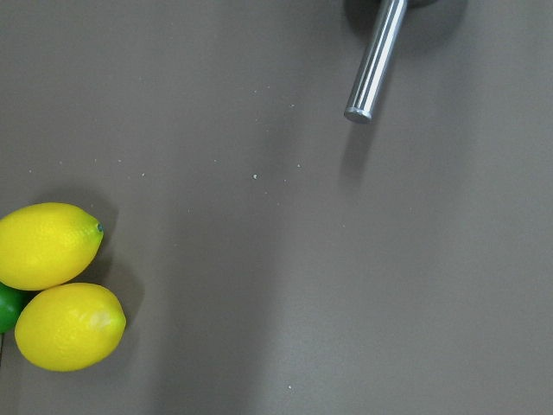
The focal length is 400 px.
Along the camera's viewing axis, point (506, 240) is 12.2 in out.
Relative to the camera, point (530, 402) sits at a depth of 12.1 in.
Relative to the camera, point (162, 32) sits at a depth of 13.5 in.
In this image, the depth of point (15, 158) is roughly 14.1 in.
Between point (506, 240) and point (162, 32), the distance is 13.0 in.
